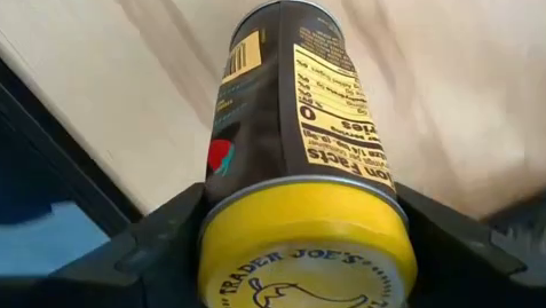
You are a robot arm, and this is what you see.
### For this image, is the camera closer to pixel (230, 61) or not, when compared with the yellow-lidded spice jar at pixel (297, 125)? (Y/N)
N

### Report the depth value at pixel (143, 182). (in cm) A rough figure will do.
The camera is 24 cm from pixel (143, 182).

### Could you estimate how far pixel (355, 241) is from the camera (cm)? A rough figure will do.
About 7 cm from the camera.

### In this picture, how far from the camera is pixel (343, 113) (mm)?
Around 97 mm.

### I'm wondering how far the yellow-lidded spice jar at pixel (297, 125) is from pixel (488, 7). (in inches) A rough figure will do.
Best guess: 7 in.

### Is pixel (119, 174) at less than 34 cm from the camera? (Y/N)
Y

